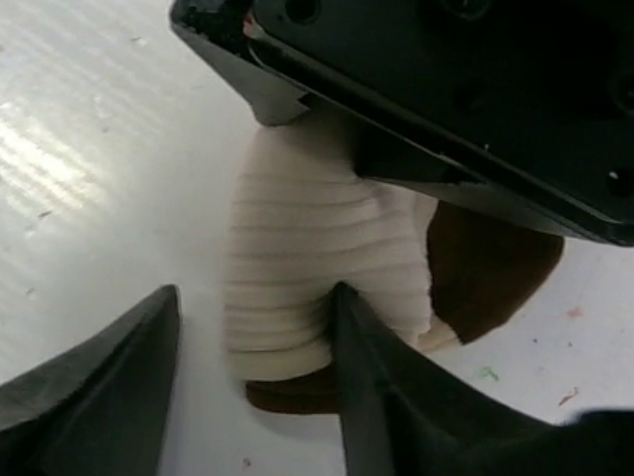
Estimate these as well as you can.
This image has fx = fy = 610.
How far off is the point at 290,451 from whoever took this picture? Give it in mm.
Estimated at 168 millimetres.

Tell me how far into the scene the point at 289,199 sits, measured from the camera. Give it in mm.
That's 138 millimetres.

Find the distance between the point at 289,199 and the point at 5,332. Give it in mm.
My estimate is 78 millimetres.

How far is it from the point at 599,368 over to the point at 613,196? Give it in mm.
Just about 158 millimetres.

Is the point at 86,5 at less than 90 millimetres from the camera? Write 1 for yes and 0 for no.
0

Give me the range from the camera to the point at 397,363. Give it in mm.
Close to 96 millimetres.

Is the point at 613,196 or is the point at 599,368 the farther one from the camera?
The point at 599,368 sits farther back.

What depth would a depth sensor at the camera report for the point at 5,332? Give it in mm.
146 millimetres.

